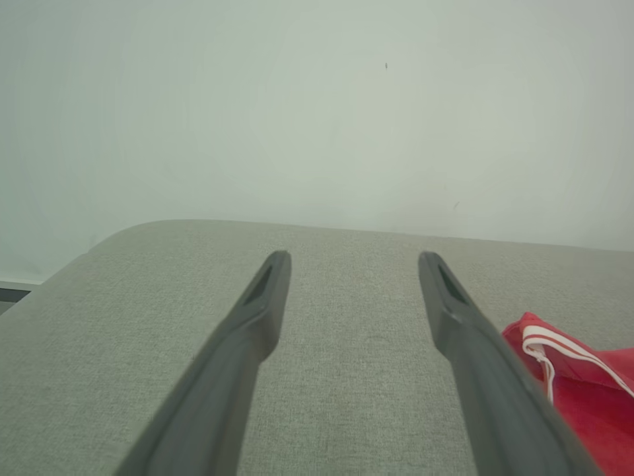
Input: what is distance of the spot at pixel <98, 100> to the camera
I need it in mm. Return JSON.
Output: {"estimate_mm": 628}
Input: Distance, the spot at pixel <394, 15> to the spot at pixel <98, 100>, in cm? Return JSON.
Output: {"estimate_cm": 56.1}
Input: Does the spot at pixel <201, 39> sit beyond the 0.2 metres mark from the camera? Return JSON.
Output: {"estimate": true}
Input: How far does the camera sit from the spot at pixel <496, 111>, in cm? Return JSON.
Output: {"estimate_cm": 58.5}
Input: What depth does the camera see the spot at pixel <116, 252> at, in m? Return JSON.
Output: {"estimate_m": 0.436}
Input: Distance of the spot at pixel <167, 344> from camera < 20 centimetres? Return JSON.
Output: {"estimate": false}
